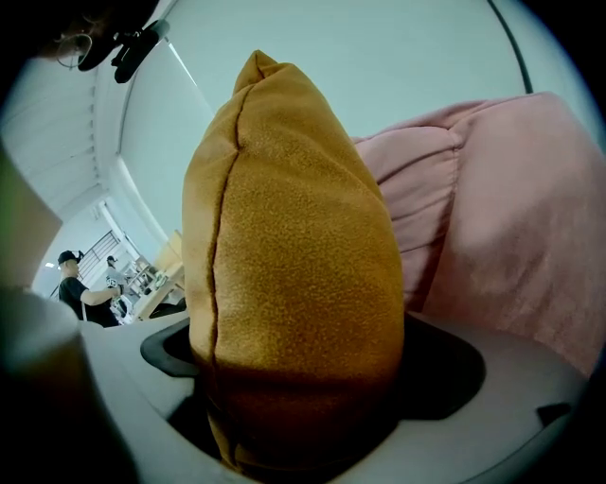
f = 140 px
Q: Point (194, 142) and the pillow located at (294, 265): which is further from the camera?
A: My answer is point (194, 142).
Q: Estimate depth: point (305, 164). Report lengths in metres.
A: 0.065 m from the camera.
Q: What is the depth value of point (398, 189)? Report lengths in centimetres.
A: Approximately 13.1 cm.
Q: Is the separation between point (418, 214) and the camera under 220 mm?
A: yes
